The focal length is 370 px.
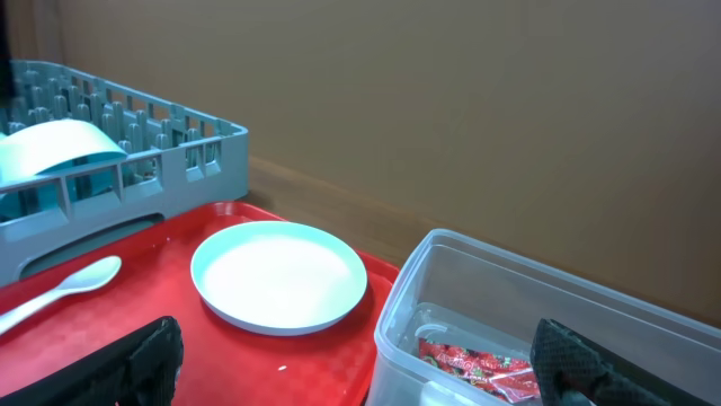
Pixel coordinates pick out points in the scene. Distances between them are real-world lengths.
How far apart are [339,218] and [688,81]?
1.552 ft

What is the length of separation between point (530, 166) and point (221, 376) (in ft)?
1.558

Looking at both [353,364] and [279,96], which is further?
[279,96]

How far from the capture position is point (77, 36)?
83.6 centimetres

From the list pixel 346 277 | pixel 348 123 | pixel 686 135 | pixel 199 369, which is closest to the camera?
pixel 199 369

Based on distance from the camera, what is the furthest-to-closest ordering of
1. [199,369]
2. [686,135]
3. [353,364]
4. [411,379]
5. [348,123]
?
[348,123] → [686,135] → [353,364] → [199,369] → [411,379]

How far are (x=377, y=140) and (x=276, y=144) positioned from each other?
8.22 inches

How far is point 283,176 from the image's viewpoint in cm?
67.3

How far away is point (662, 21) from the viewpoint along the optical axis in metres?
0.423

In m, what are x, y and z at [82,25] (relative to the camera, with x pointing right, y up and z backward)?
(-0.619, 0.397, -0.816)

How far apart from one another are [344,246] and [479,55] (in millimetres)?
328

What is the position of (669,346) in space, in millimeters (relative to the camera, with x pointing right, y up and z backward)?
(260, -121, -301)

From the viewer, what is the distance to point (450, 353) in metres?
0.339

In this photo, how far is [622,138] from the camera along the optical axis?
1.557ft

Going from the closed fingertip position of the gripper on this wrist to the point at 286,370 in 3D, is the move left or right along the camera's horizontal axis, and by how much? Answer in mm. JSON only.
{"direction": "left", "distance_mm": 58}

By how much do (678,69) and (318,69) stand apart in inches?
19.32

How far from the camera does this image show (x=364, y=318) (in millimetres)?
373

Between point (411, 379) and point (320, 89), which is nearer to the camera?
point (411, 379)

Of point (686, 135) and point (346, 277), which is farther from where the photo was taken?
point (686, 135)

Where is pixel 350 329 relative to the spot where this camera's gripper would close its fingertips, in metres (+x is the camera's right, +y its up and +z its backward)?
(-0.006, -0.090, -0.260)

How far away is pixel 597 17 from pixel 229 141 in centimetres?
49.7

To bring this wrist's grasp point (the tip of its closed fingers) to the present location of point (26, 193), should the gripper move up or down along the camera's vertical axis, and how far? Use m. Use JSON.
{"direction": "up", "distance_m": 0.042}

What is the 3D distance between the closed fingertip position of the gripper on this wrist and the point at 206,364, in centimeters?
24.7

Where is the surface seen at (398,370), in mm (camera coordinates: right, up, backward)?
(23, -96, -207)

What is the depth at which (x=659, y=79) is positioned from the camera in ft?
1.444

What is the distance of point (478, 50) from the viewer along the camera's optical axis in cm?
51.1

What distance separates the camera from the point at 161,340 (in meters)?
0.085
